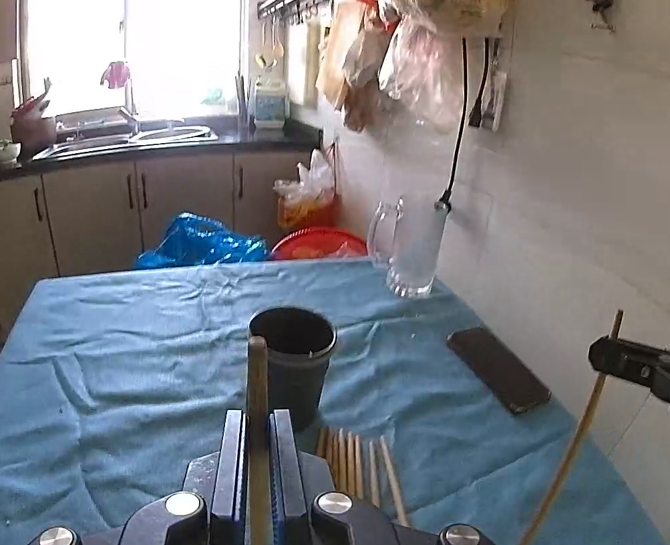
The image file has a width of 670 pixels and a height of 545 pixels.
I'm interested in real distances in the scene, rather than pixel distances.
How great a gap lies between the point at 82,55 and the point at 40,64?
0.228m

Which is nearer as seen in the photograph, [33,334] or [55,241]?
[33,334]

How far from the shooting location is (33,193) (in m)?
1.214

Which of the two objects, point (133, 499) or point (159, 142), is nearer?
point (133, 499)

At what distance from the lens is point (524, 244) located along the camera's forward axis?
27.68 inches

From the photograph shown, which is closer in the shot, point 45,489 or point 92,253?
point 45,489

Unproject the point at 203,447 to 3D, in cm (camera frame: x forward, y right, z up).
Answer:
(34.9, -12.1, -16.4)

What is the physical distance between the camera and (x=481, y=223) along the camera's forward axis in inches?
31.75

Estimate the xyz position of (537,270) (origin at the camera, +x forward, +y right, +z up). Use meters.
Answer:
(0.677, 0.366, 0.012)

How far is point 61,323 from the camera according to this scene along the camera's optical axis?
1.571 feet

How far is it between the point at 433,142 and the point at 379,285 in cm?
42.9

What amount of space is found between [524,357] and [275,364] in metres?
0.559

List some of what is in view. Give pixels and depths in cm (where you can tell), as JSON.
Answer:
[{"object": "stick", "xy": [257, 473]}, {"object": "cloth", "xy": [102, 379], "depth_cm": 40.0}, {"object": "cup", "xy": [292, 366], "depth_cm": 34.3}]

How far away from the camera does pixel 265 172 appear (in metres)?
1.552

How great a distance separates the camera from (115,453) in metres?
0.317

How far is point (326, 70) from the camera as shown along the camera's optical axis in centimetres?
125.3

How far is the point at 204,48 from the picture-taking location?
1.781 meters

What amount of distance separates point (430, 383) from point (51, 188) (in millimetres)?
1454
